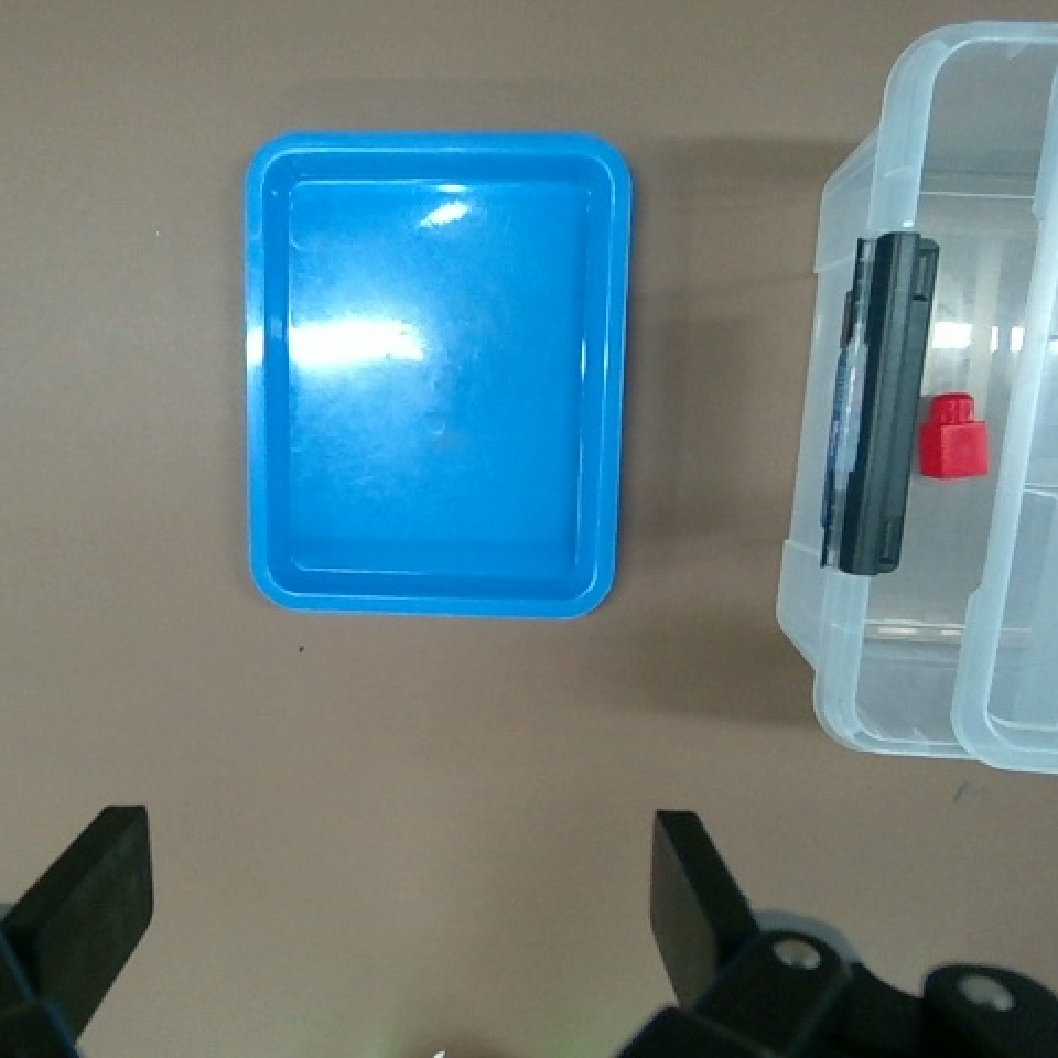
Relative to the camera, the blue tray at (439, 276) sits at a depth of 0.61 m.
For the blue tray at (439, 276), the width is 0.26 m.
